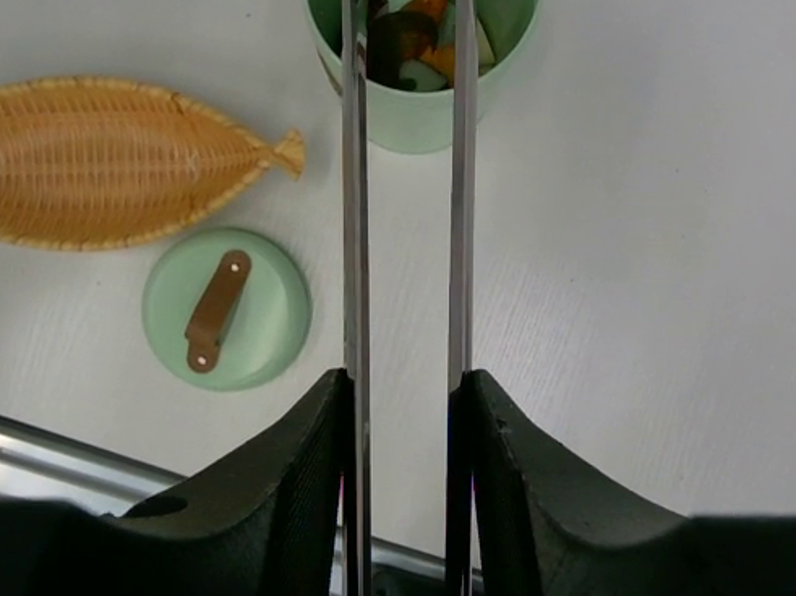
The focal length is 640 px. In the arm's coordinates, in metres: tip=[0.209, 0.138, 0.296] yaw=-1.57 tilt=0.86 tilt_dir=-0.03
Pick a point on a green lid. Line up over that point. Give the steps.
Green lid: pixel (268, 324)
Where the gripper would land: (395, 311)
Gap right in the picture ≈ -0.082 m
Gap up in the picture ≈ -0.007 m
Picture right, in the arm's axes = (cos(yaw), sin(yaw)) = (cos(-1.57), sin(-1.57)) = (0.001, -1.000)
Picture up, in the arm's axes = (-sin(yaw), cos(yaw)) = (1.000, 0.001)
Move = gap right * picture right + gap up * picture up = -0.082 * (0.001, -1.000) + (-0.007) * (1.000, 0.001) = (-0.007, 0.082) m
Target = tip + move = (0.209, 0.138) + (-0.007, 0.082) = (0.202, 0.220) m
Length of the move = sqrt((-0.007)^2 + 0.082^2) = 0.082 m
Lined up before moving (within 0.02 m)? 0.082 >= 0.02, so no
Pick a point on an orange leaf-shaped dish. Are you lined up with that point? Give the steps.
Orange leaf-shaped dish: pixel (49, 162)
Where the gripper would land: (395, 311)
Gap right in the picture ≈ -0.228 m
Gap up in the picture ≈ 0.097 m
Picture right, in the arm's axes = (cos(yaw), sin(yaw)) = (cos(-1.57), sin(-1.57)) = (0.001, -1.000)
Picture up, in the arm's axes = (-sin(yaw), cos(yaw)) = (1.000, 0.001)
Move = gap right * picture right + gap up * picture up = -0.228 * (0.001, -1.000) + 0.097 * (1.000, 0.001) = (0.097, 0.228) m
Target = tip + move = (0.209, 0.138) + (0.097, 0.228) = (0.306, 0.366) m
Length of the move = sqrt(0.097^2 + 0.228^2) = 0.248 m
Lined up (within 0.02 m)? 0.248 >= 0.02, so no
